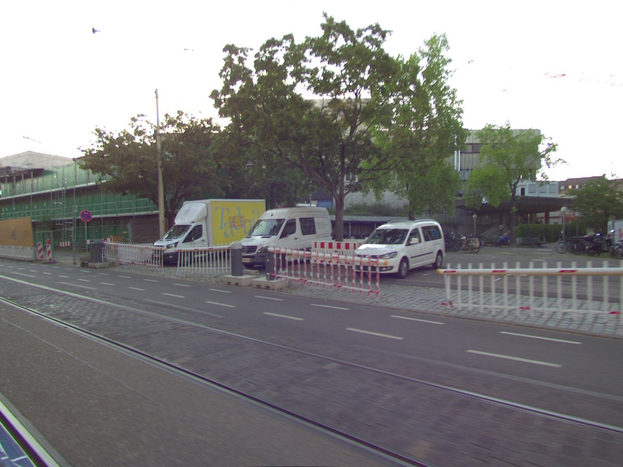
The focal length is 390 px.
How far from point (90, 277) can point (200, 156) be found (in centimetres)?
1328

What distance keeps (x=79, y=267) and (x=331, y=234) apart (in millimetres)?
14135

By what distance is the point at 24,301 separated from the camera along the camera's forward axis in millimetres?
8963

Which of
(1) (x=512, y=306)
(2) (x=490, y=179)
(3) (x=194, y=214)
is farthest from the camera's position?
(2) (x=490, y=179)

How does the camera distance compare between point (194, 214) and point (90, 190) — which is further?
point (90, 190)

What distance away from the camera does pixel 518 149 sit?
38083mm

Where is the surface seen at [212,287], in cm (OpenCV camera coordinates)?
(-322, 169, 1249)

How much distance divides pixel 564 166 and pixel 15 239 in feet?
147

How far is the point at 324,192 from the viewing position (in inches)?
746

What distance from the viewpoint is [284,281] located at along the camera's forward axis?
1173 cm

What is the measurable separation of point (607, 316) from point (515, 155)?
35.2 meters

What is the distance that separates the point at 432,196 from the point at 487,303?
20095mm

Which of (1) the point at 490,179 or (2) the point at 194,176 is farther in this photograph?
(1) the point at 490,179

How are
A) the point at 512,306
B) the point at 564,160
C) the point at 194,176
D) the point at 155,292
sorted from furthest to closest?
the point at 564,160
the point at 194,176
the point at 155,292
the point at 512,306

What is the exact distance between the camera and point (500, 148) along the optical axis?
1418 inches

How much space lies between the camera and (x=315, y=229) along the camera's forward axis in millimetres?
18334

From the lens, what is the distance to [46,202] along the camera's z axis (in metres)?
41.3

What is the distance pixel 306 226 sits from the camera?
17924mm

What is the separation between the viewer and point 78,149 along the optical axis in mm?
23336

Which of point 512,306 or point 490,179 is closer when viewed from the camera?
point 512,306

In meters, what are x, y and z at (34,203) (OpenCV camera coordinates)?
(-31.64, -3.34, 43.09)

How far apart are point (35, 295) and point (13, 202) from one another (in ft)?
152

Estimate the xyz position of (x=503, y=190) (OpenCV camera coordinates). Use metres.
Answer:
(15.98, -3.51, 33.15)
